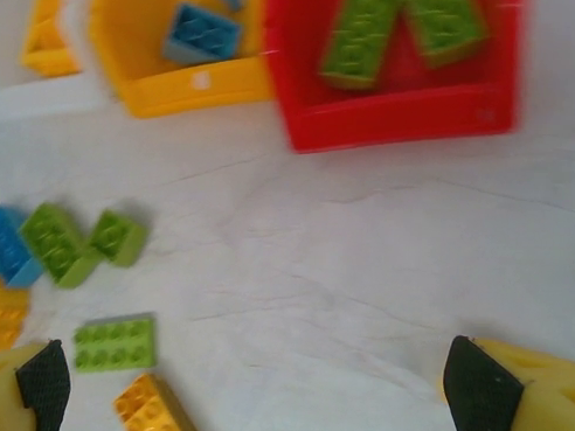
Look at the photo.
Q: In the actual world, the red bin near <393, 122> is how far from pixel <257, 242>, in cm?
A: Around 11.4 cm
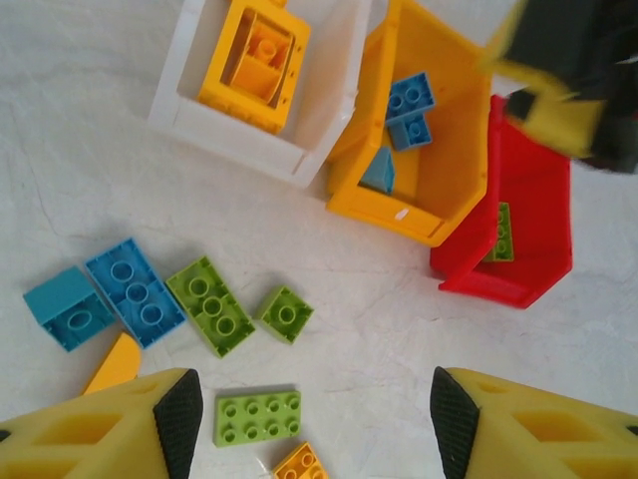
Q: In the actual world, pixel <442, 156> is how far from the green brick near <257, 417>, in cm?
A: Around 27.5 cm
